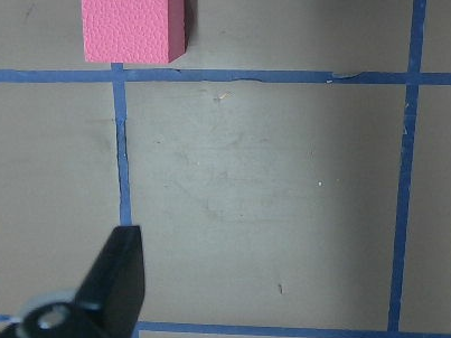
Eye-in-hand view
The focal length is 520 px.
Question: On which side, left or right, of the fingers is the pinkish-red block?
Answer: Left

Question: Along the approach direction, how far must the gripper still advance to reach the pinkish-red block? Round it.
Answer: 21 centimeters

Question: how much up/down does the arm need to go, in the end effector's frame, to face the pinkish-red block straight on
Round it.
Answer: Up: 6 centimeters

